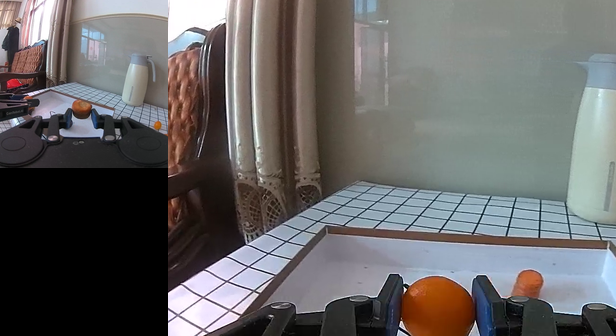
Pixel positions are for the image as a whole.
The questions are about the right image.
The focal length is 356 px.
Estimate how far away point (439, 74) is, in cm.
66.3
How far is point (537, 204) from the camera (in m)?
0.627
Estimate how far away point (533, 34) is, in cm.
59.3
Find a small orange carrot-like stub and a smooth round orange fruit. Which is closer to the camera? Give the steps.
Small orange carrot-like stub: pixel (527, 282), depth ≈ 33.1 cm
Smooth round orange fruit: pixel (438, 313), depth ≈ 13.1 cm
Depths: 13.1 < 33.1
Answer: smooth round orange fruit
